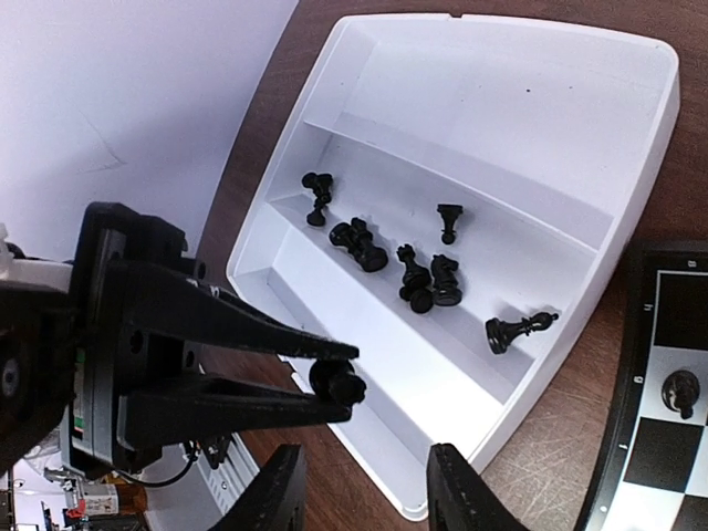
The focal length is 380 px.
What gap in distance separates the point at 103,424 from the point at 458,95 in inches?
10.48

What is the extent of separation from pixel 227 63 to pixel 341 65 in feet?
0.898

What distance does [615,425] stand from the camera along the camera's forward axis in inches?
5.06

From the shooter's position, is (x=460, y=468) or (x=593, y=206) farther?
(x=593, y=206)

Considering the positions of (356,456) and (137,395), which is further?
(356,456)

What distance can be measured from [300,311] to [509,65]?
0.252 m

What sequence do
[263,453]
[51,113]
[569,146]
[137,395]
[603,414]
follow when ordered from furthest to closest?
[51,113]
[263,453]
[569,146]
[603,414]
[137,395]

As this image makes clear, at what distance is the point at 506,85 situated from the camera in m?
0.209

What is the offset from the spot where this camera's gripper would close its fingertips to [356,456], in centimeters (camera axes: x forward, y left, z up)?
(10.7, 0.3, -5.8)

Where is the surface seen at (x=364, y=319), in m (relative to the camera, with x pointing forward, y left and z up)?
(0.265, -0.004, -0.040)

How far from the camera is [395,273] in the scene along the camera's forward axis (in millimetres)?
251

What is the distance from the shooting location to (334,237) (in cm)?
27.8

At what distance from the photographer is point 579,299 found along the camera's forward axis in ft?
0.436

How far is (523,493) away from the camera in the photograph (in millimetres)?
165

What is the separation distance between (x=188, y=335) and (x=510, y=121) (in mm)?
206

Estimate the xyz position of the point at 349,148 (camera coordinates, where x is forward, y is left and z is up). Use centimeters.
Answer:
(30.9, 0.9, 9.7)

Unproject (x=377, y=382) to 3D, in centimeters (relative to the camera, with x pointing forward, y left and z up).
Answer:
(24.8, -1.2, -8.2)

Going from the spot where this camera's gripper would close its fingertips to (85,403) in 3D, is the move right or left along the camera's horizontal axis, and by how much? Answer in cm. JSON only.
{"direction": "left", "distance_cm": 9.2}

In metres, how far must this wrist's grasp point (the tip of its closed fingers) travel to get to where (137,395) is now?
0.072

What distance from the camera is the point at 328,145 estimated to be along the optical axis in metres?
0.332

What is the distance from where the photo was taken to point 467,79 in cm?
23.2

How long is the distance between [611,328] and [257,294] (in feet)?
0.923

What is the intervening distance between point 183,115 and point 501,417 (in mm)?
539

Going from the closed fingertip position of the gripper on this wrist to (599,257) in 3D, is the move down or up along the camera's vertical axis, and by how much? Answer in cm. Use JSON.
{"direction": "up", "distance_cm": 5.7}

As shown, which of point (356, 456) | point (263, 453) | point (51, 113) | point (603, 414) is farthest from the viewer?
point (51, 113)

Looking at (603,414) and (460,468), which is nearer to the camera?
(460,468)

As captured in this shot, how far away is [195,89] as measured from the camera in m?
0.469
